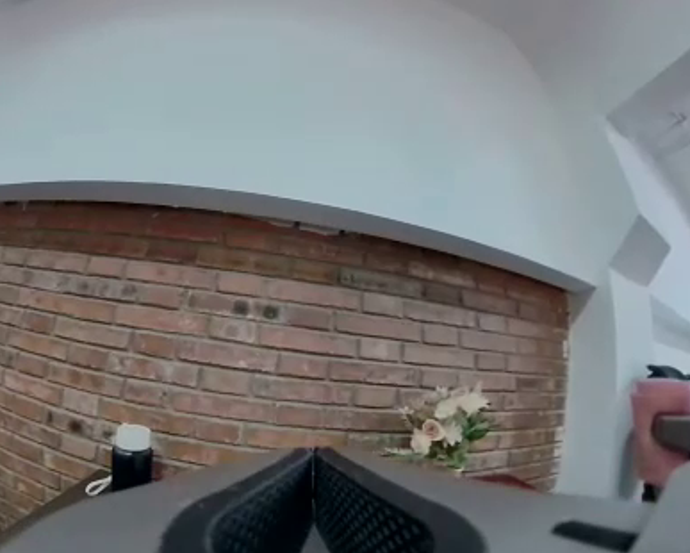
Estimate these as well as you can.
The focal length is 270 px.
(1) How far is point 418,261 from me, looking through this camera?
A: 76.3 centimetres
B: 143.9 centimetres
Solution: A
(2) How much distance separates the camera from point 530,257?
A: 200.4 centimetres
B: 71.0 centimetres
C: 336.7 centimetres
D: 119.3 centimetres
Solution: B
(3) Give me the depth of point 362,91.
A: 71.4 centimetres
B: 44.8 centimetres
Solution: A
(4) Tell me the distance from the camera to point 100,154.
A: 47.7 centimetres
B: 95.2 centimetres
Solution: A
(5) Does point 109,414 lie beyond 30 centimetres of the camera?
A: No
B: Yes
Solution: B
(6) Compare the depth of point 245,484 and point 193,255. Which is farther?
A: point 245,484
B: point 193,255
Solution: B
